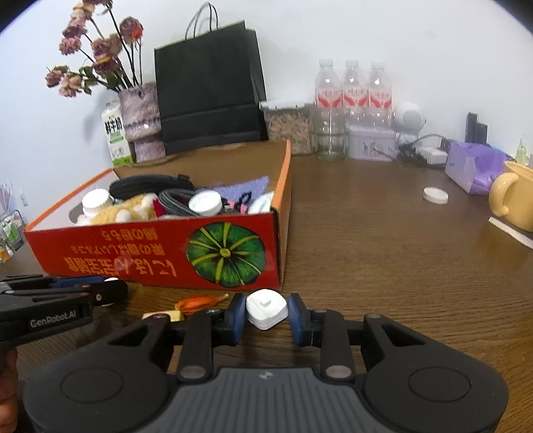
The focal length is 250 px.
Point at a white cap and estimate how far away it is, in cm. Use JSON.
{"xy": [267, 308], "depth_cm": 14.4}
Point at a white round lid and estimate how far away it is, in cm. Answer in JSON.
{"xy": [432, 194], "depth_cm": 30.0}
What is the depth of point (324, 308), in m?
0.178
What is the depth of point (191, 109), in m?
0.517
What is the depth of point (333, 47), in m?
0.459
